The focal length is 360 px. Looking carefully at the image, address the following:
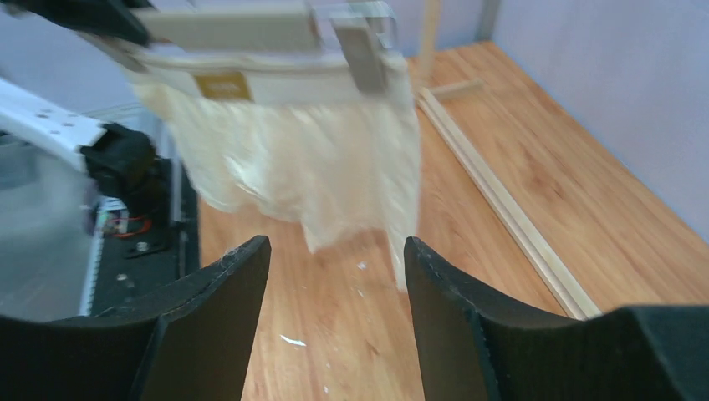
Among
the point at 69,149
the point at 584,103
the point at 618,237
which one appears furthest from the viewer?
the point at 584,103

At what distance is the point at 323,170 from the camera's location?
1.082 ft

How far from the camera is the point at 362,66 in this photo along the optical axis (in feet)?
0.70

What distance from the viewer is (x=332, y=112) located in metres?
0.28

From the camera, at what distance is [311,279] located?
50.5 centimetres

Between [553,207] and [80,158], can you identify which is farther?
[553,207]

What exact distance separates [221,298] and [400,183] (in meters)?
0.20

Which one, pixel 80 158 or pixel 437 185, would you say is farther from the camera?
pixel 437 185

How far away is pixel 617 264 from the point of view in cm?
49.2

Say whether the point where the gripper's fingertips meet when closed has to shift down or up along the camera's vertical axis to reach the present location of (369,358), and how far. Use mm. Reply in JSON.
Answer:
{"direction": "down", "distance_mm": 176}

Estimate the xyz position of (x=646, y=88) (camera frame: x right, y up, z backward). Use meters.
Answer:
(0.443, 0.165, -0.532)

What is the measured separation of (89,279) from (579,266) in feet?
2.29

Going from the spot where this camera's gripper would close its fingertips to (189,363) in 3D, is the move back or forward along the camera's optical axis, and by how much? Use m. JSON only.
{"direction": "back", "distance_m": 0.073}

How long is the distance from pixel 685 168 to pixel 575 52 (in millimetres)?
266

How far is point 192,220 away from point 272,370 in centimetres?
28.1

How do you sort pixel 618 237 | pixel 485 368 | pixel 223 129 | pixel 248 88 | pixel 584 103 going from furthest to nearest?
pixel 584 103 → pixel 618 237 → pixel 223 129 → pixel 248 88 → pixel 485 368

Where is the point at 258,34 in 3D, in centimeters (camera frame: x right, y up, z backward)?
(-6.0, 10.6, -23.1)

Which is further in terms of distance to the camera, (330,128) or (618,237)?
(618,237)

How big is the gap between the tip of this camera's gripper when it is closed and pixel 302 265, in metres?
0.38

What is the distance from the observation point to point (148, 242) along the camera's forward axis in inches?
21.47

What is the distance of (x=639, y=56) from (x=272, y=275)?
631 mm

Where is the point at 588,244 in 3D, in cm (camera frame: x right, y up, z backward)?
(34.1, -6.6, -51.3)

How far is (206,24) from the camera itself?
244 millimetres

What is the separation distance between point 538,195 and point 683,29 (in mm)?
276

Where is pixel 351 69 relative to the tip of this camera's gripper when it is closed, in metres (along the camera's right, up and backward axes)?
(0.006, 0.099, -0.071)

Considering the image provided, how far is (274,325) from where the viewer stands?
0.47 metres

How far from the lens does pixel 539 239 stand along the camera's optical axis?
0.48 metres
